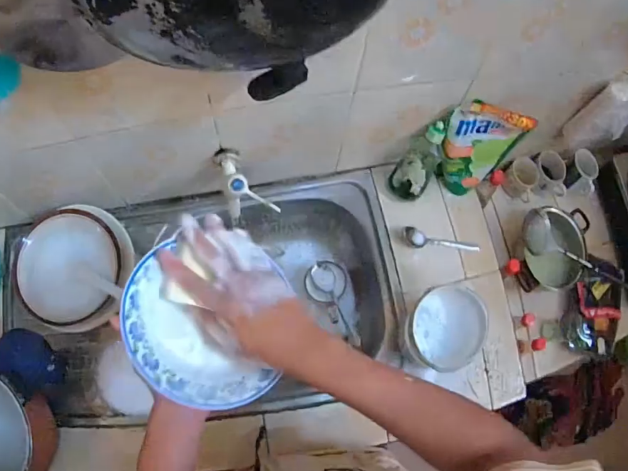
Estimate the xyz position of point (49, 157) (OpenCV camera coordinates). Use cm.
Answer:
(-39.2, -11.5, 56.4)

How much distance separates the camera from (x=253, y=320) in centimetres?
43.7

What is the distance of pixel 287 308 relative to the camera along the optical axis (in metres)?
0.446

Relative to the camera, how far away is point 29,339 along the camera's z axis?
0.564 meters

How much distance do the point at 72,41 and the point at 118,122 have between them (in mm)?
260

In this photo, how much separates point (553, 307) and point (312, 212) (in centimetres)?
60.8

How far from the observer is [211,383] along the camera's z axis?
457mm

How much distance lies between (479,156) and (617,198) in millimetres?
504

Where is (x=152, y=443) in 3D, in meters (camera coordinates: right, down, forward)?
(-0.172, 0.245, 0.440)

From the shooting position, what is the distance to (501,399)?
0.719 meters

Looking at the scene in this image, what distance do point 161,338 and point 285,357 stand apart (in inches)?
5.63

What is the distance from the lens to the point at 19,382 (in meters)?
0.539

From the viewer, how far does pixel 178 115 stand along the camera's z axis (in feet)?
1.820

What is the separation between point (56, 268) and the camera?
24.96 inches

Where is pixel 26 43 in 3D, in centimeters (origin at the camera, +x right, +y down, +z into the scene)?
(-23.1, -15.9, 27.8)

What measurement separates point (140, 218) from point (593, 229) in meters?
1.043

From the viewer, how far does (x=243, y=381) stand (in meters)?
0.467
